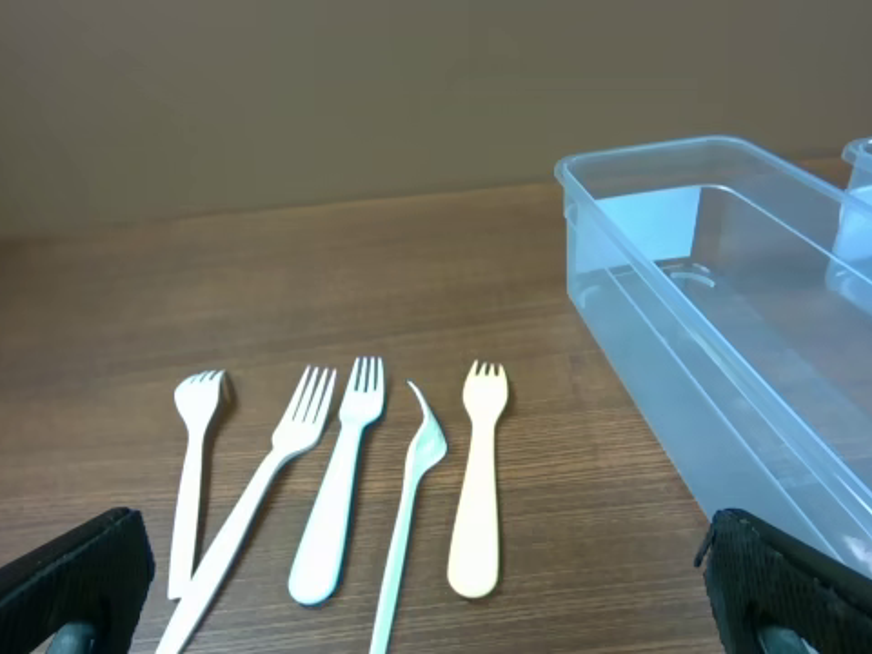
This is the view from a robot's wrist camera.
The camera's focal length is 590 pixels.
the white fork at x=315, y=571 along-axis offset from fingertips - 12 cm.
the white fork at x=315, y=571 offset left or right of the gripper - 5 cm left.
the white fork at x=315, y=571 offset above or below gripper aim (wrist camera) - 14 cm down.
